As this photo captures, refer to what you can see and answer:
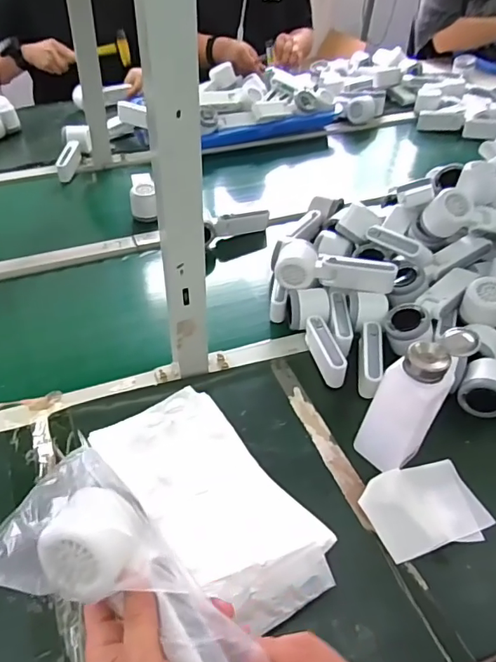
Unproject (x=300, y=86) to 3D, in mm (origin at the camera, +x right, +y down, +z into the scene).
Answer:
(124, -597, 1304)

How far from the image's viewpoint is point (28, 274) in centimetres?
83.4

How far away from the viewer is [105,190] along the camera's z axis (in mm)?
1199

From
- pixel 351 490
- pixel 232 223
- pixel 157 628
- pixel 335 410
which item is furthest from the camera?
pixel 232 223

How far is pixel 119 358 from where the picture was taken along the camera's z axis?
0.70 meters

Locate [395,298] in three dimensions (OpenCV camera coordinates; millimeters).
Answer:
(214, -44, 748)

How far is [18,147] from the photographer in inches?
49.78

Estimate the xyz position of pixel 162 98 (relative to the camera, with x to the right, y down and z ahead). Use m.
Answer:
(-0.072, -0.191, 0.431)

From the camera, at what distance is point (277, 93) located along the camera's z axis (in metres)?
1.27

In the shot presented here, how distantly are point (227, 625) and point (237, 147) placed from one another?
112.7 cm

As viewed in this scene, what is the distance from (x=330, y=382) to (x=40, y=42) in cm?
127.2

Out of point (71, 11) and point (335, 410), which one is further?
point (71, 11)

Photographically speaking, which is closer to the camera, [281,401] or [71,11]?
[281,401]

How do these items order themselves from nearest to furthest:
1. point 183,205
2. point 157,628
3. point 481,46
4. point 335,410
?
1. point 157,628
2. point 183,205
3. point 335,410
4. point 481,46

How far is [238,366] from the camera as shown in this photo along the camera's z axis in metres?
0.68

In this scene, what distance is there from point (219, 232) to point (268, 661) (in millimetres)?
721

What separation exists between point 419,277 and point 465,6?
151.3cm

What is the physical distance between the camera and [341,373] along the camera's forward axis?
650mm

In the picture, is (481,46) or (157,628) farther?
(481,46)

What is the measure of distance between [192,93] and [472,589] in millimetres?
533

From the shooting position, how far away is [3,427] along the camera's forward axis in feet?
1.95

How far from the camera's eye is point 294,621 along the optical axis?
43.8cm

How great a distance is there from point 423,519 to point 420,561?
0.04 m
